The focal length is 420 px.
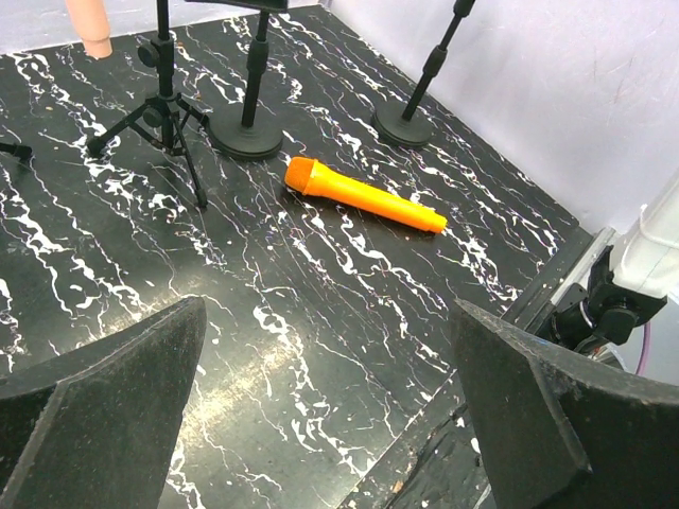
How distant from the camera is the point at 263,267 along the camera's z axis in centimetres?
49.4

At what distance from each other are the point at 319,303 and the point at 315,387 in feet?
0.32

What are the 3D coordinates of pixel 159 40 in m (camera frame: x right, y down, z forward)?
(-0.171, -0.215, 0.408)

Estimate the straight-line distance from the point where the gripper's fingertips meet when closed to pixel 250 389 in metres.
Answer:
0.30

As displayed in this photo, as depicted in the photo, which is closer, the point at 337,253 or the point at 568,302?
the point at 337,253

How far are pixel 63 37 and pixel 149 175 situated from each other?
0.28 metres

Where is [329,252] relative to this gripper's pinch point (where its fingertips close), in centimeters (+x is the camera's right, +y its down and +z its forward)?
(-0.1, -2.5, 38.5)

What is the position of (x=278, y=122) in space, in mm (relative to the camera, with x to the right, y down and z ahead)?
(-82, -209, 641)

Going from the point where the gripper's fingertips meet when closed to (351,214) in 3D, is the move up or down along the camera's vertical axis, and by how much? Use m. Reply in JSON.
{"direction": "up", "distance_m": 0.078}

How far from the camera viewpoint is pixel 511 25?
0.69 metres

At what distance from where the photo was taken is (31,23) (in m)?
0.56

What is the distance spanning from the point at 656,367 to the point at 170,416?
0.71 m

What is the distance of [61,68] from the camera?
57.5cm

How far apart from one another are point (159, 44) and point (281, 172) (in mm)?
226

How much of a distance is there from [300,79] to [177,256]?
42.0 cm

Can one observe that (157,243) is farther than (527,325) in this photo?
No

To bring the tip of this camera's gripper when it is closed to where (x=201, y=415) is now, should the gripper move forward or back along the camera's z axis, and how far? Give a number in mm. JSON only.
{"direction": "forward", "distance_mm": 237}

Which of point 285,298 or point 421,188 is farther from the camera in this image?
point 421,188

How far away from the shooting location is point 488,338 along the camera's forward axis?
114 millimetres

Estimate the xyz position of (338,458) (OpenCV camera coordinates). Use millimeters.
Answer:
(7, 195, 401)

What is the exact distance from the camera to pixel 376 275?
53.6 centimetres

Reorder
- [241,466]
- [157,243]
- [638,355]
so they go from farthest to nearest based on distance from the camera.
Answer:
[638,355]
[157,243]
[241,466]

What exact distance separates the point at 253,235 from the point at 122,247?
0.15 m

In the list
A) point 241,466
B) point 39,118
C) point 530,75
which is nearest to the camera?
point 241,466

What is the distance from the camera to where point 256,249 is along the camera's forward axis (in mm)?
504

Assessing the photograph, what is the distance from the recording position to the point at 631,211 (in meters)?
0.70

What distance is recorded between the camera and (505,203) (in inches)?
27.53
